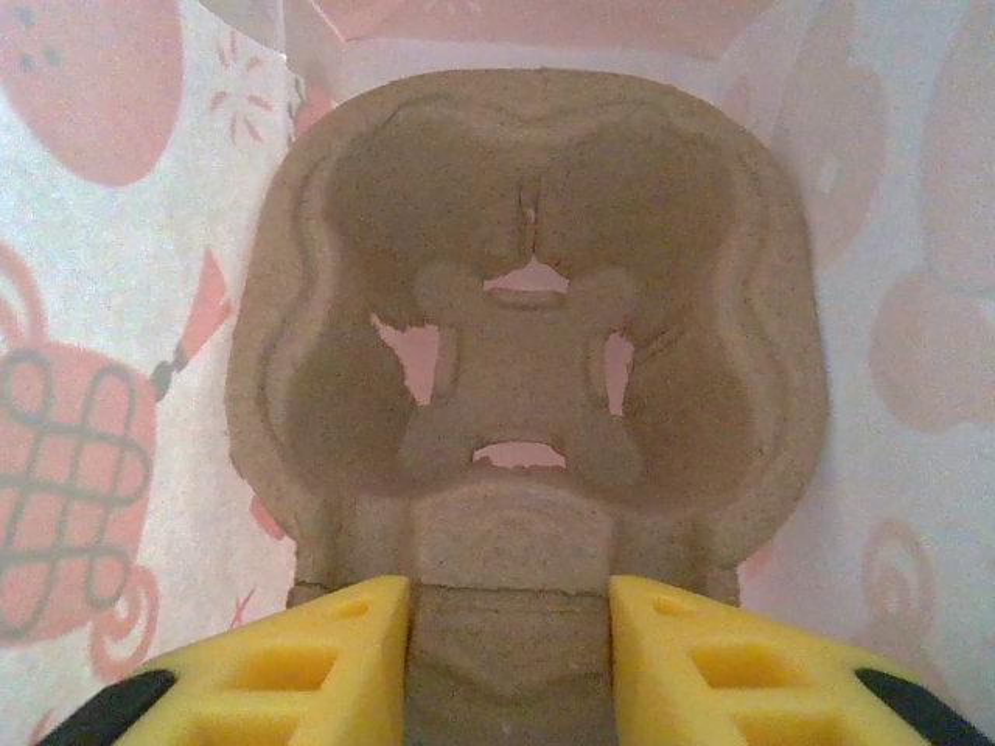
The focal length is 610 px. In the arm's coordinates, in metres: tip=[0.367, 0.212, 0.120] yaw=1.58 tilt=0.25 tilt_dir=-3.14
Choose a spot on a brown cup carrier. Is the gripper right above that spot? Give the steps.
Brown cup carrier: at (440, 182)
Spot straight below the gripper: (508, 605)
Gap right in the image: about -0.012 m
Gap up in the image: about 0.066 m
Image right, in the arm's axes = (cos(yaw), sin(yaw)) = (cos(1.58), sin(1.58)) = (-0.009, 1.000)
Image up, in the arm's axes = (-sin(yaw), cos(yaw)) = (-1.000, -0.009)
Move = gap right * image right + gap up * image up = -0.012 * (-0.009, 1.000) + 0.066 * (-1.000, -0.009) = (-0.066, -0.013) m
Goal = tip + move = (0.367, 0.212) + (-0.066, -0.013) = (0.301, 0.199) m
Length of the move = sqrt((-0.066)^2 + (-0.013)^2) = 0.067 m
Lined up (within 0.02 m)? 0.067 >= 0.02, so no
